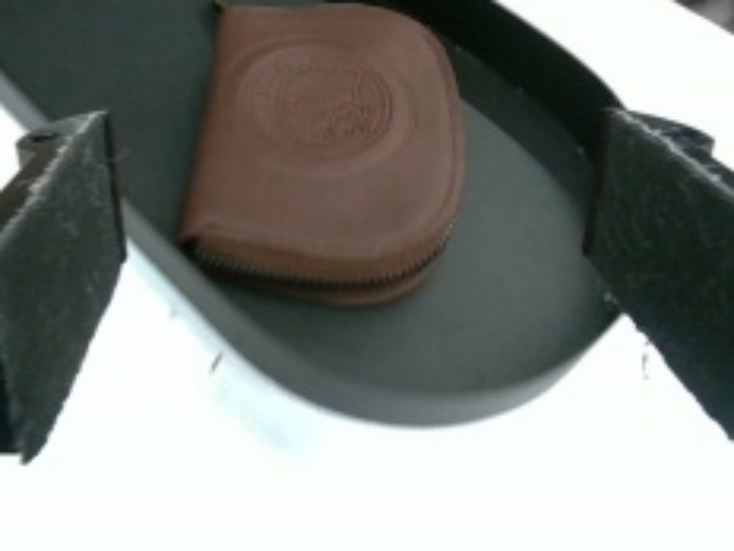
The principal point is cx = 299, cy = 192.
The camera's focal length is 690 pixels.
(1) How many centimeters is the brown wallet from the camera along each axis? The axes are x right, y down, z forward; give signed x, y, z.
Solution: (0.8, -0.2, 20.2)
